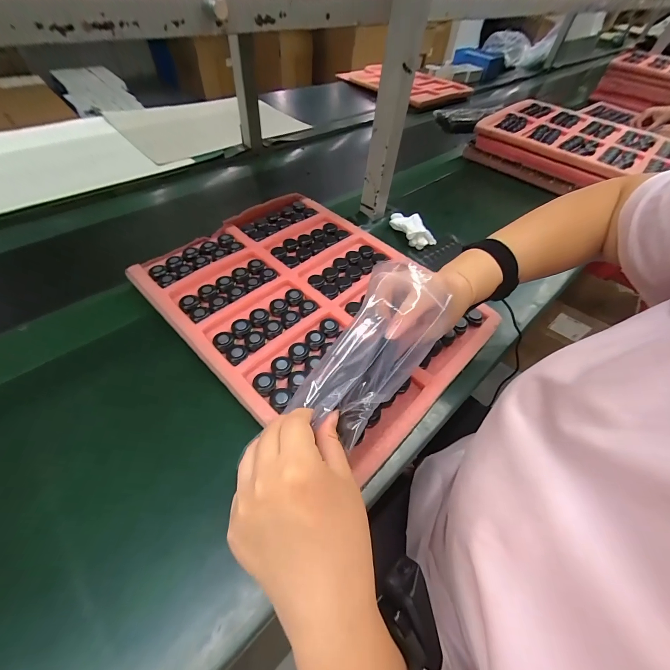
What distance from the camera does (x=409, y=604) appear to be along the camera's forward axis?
0.20 metres

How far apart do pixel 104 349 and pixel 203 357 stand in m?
0.14

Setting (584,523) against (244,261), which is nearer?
(584,523)

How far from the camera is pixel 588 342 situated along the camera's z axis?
10.20 inches

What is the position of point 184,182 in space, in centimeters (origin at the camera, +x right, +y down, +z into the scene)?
(-36.0, -36.4, 72.5)

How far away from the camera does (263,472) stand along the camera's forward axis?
184 mm

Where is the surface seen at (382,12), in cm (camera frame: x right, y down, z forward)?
(6.8, -46.1, 43.4)

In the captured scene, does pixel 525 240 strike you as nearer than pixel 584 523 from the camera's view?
No

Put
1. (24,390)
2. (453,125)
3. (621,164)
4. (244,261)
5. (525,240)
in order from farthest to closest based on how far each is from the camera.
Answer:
(453,125) → (621,164) → (244,261) → (24,390) → (525,240)

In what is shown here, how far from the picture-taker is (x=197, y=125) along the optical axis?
86.1 cm

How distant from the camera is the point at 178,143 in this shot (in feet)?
2.92

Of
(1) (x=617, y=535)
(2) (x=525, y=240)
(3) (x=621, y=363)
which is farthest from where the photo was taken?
(2) (x=525, y=240)

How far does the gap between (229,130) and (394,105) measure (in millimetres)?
594

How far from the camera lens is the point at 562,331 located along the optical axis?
42.40 inches

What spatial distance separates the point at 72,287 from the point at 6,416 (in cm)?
36.2

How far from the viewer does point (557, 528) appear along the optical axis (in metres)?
0.16

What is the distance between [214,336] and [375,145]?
0.44 m

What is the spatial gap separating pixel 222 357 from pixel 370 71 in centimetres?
154.4

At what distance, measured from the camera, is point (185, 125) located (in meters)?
0.85

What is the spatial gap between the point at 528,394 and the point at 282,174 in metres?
0.80

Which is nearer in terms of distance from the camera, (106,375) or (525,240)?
(525,240)

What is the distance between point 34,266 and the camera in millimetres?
567

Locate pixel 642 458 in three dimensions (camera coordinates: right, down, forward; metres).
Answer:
(0.160, 0.064, 0.158)
